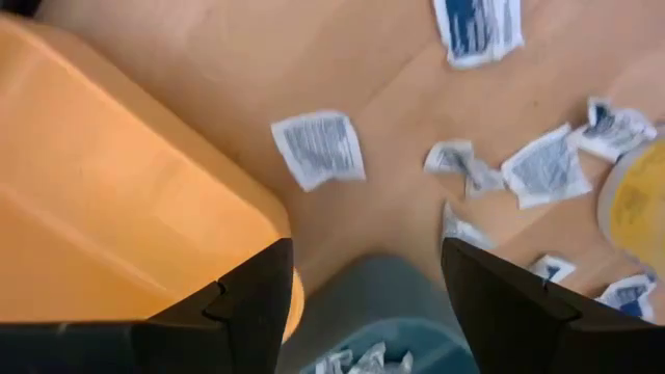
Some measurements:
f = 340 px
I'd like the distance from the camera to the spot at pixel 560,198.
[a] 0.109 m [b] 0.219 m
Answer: [b] 0.219 m
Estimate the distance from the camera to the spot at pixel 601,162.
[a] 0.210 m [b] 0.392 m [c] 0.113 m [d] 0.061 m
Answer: [a] 0.210 m
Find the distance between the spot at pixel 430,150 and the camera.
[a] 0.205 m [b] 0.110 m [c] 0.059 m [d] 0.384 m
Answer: [a] 0.205 m
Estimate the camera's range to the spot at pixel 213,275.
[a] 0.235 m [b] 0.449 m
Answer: [a] 0.235 m
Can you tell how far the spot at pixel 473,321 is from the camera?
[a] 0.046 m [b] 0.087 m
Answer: [b] 0.087 m
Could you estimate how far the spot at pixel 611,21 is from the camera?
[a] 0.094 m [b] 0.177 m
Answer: [b] 0.177 m
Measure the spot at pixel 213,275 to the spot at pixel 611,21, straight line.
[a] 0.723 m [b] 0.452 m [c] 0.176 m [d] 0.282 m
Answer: [d] 0.282 m
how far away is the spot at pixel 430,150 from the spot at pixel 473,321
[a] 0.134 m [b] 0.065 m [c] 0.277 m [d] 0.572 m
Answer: [a] 0.134 m
